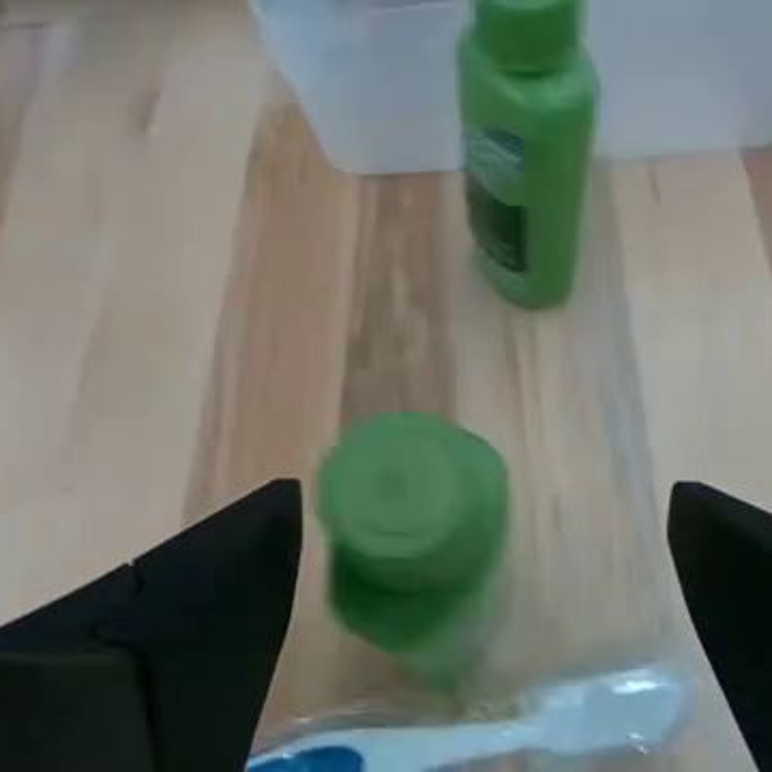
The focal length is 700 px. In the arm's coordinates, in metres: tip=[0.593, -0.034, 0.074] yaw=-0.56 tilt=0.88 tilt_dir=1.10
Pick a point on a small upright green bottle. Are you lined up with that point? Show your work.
Small upright green bottle: pixel (410, 522)
Where the gripper would land if lowered straight down: (498, 613)
Gap right in the picture ≈ -0.010 m
Gap up in the picture ≈ -0.008 m (as if seen from straight overhead; perspective puts the point's pixel above the landing spot)
Picture right, in the arm's axes = (cos(yaw), sin(yaw)) = (cos(-0.56), sin(-0.56)) = (0.847, -0.531)
Picture up, in the arm's axes = (-sin(yaw), cos(yaw)) = (0.531, 0.847)
Move = gap right × picture right + gap up × picture up = -0.010 × (0.847, -0.531) + (-0.008) × (0.531, 0.847) = (-0.013, -0.001) m
Goal = tip + move = (0.593, -0.034) + (-0.013, -0.001) = (0.580, -0.035) m
Length of the move = √((-0.013)² + (-0.001)²) = 0.013 m
Lined up (within 0.02 m)? 0.013 < 0.02, so yes
